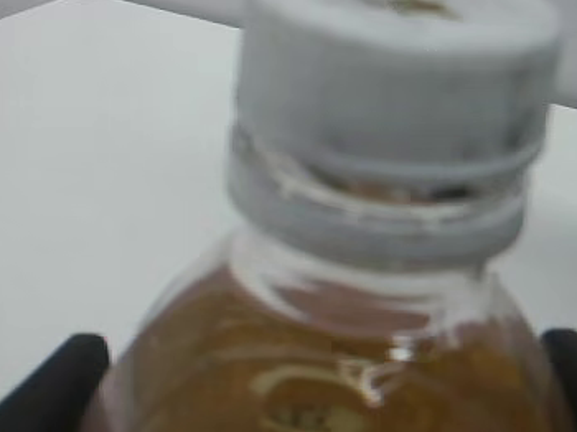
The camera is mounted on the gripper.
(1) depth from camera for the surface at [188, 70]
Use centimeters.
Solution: 59.9 cm
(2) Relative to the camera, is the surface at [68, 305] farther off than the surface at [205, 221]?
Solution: No
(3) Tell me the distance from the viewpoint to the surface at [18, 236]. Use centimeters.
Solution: 40.1 cm
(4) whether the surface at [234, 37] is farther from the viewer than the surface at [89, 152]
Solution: Yes
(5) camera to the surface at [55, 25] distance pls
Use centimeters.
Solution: 65.0 cm
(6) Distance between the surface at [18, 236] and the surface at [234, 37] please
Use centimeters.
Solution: 32.2 cm
